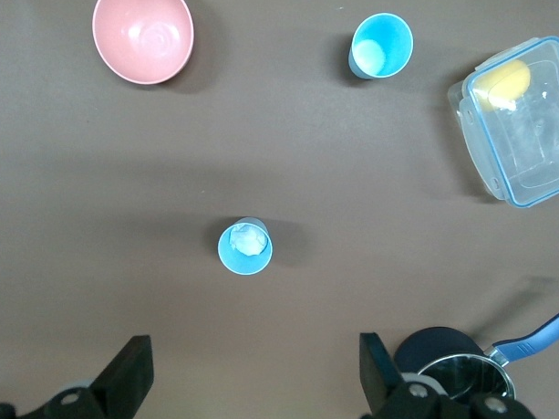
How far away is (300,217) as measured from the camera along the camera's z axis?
0.568m

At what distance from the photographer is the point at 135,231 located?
0.575 metres

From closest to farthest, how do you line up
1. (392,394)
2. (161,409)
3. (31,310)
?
(392,394) → (31,310) → (161,409)

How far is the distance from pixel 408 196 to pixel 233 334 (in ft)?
1.231

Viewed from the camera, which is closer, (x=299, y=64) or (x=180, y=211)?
(x=299, y=64)

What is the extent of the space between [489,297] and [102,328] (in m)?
0.668

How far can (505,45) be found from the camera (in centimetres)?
51.2

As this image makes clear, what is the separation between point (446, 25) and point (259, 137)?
31.7cm

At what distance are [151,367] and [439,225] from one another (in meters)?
0.525

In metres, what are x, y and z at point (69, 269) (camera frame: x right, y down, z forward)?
(-0.353, 0.101, 0.590)

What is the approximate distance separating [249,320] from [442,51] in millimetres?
523

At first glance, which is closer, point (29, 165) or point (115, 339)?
point (29, 165)

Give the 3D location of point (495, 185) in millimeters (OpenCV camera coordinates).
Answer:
(305, -34, 493)

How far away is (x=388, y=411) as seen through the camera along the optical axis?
93mm

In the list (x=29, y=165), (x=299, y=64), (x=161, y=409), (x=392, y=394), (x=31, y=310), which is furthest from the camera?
(x=161, y=409)

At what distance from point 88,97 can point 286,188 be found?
33.1cm

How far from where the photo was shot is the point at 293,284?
23.33 inches

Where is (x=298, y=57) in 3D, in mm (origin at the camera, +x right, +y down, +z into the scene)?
(28, -223, 518)

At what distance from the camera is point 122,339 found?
61.7cm

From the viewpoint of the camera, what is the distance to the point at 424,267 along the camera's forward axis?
584mm

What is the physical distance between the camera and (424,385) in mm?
105

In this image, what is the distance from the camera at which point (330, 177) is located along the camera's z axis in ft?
1.817

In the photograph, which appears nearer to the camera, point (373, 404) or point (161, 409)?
point (373, 404)
